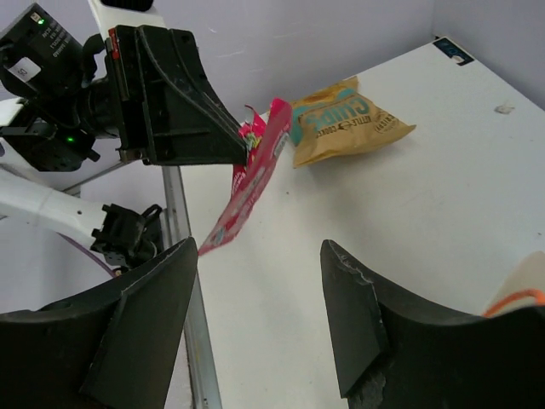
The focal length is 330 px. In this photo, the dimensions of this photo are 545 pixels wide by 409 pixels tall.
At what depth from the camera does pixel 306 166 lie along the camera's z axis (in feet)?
2.23

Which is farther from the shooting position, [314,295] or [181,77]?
[314,295]

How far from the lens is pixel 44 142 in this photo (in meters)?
0.32

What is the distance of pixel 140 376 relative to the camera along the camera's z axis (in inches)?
3.46

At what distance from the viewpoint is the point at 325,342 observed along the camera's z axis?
49.1cm

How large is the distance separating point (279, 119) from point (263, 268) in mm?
443

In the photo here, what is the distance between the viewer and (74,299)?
81 mm

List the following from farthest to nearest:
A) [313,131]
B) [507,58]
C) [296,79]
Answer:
1. [296,79]
2. [507,58]
3. [313,131]

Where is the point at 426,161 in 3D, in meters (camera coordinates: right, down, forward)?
(0.283, -0.088, 0.612)

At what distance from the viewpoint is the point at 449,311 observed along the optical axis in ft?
0.24

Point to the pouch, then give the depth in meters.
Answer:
[345,119], 0.576 meters

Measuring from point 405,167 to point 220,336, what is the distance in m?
0.44

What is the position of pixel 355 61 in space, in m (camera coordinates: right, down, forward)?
(0.204, -0.365, 0.820)

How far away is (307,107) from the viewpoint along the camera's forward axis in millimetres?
643

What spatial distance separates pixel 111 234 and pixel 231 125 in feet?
1.26

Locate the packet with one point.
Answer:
(252, 184)

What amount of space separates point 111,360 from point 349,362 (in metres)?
0.06

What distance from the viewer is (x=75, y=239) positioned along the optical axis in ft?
1.72

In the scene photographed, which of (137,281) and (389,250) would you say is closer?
(137,281)
